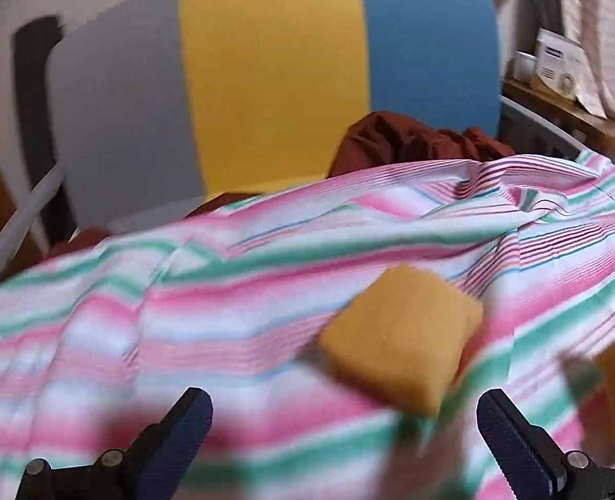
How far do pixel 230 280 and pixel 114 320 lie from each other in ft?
0.28

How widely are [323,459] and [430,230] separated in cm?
14.3

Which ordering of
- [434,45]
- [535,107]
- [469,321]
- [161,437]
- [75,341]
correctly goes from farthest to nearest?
[535,107] → [434,45] → [75,341] → [469,321] → [161,437]

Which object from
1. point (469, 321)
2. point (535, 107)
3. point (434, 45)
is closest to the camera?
point (469, 321)

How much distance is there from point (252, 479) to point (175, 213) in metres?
0.65

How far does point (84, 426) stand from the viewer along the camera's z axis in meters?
0.12

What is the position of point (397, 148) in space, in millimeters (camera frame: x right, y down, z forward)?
(119, -142, 411)

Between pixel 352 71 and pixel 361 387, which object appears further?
pixel 352 71

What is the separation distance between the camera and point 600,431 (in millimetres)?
97

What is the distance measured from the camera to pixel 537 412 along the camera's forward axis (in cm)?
11.8

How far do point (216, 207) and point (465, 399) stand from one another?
316mm

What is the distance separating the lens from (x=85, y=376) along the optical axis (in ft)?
0.47

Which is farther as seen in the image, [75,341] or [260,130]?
[260,130]

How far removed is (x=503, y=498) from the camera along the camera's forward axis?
0.289ft

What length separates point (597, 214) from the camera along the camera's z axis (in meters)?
0.30

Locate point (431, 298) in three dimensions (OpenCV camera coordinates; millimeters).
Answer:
(56, 21, 136)

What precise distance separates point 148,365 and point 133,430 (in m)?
0.04

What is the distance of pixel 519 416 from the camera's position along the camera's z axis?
0.232 feet

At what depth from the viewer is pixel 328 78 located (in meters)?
0.60

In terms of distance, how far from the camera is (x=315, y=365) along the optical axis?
156mm

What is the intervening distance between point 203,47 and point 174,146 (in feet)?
0.72

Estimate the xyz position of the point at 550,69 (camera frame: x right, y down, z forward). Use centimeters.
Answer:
(73.5, -62.8, 67.0)

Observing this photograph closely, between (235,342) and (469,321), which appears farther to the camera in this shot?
(235,342)
